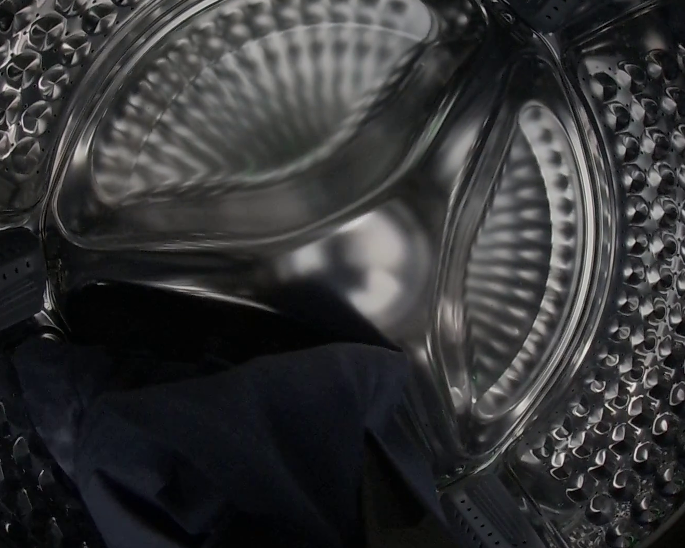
- distance camera to the surface at <454, 193>: 15.5 cm
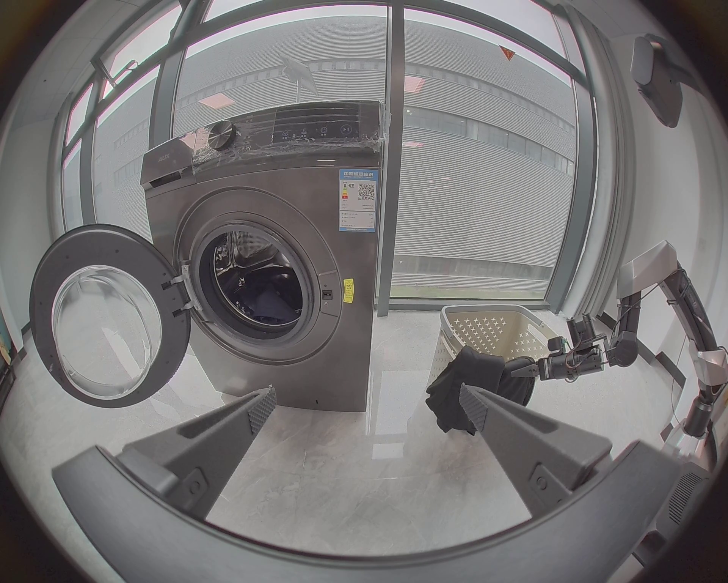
- distance camera to the surface at <212, 362>: 53.2 cm
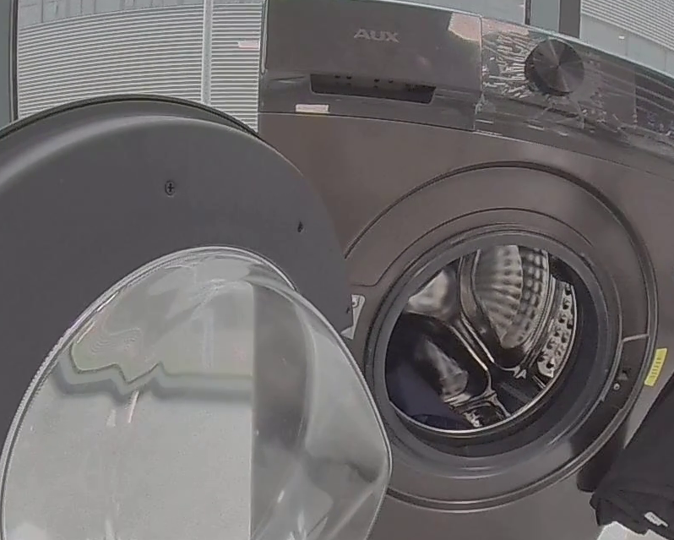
- distance camera to the surface at <513, 528>: 57.7 cm
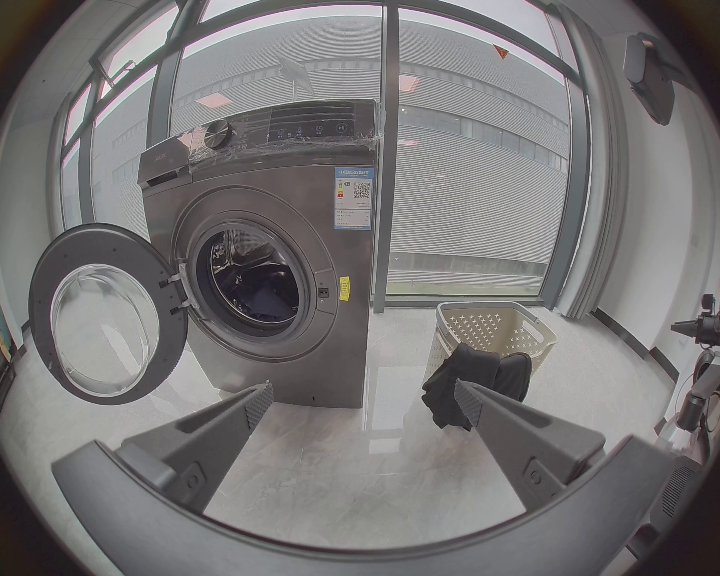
- distance camera to the surface at <384, 332>: 102.1 cm
